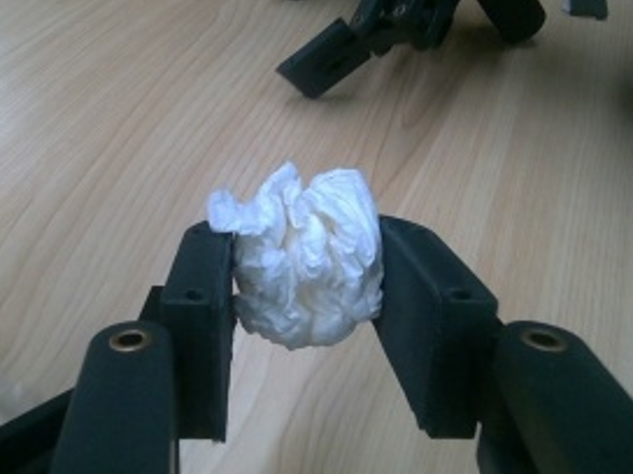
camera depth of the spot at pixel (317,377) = 175 mm
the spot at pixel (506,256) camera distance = 214 mm
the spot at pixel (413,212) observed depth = 222 mm
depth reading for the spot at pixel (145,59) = 265 mm
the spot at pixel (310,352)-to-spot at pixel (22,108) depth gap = 54 mm
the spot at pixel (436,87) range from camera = 272 mm
